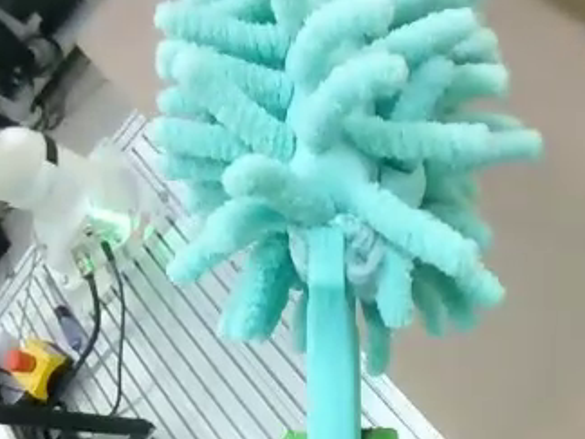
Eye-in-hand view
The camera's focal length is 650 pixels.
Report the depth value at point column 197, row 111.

Roughly 0.128m from the viewpoint.

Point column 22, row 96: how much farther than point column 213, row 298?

Roughly 1.436m.

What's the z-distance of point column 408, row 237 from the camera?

Around 0.109m.

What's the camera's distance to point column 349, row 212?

0.115m or so.

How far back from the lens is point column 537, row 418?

It's about 0.549m away.

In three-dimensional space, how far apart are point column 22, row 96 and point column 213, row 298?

About 1.813m apart.

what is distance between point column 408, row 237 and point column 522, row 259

I'd say 0.535m.

